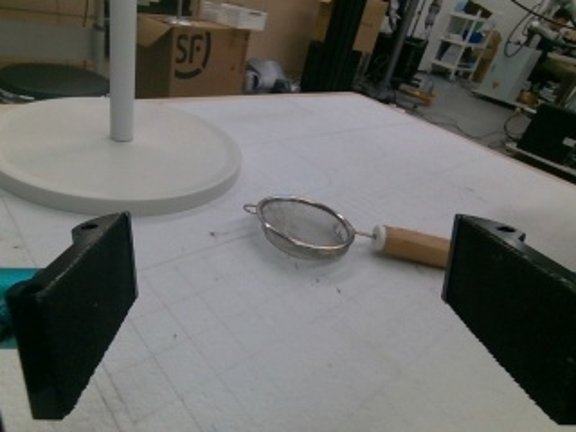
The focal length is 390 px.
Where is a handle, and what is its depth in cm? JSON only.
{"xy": [409, 245], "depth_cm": 27.1}
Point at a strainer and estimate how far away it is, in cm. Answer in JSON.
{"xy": [312, 233], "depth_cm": 28.9}
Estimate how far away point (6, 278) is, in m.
0.076
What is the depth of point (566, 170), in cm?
255.3
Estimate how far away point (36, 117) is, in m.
0.340
